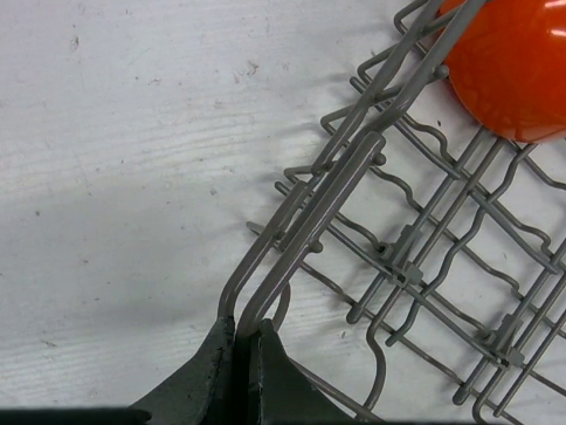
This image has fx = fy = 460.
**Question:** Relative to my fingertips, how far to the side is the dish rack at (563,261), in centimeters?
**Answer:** right by 17.4 cm

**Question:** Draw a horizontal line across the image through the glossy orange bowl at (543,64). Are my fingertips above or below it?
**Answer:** below

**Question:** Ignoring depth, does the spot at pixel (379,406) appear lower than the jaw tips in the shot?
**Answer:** yes

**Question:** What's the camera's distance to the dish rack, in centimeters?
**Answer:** 25.3 cm

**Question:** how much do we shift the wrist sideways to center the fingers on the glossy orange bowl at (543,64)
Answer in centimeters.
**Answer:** right by 11.9 cm

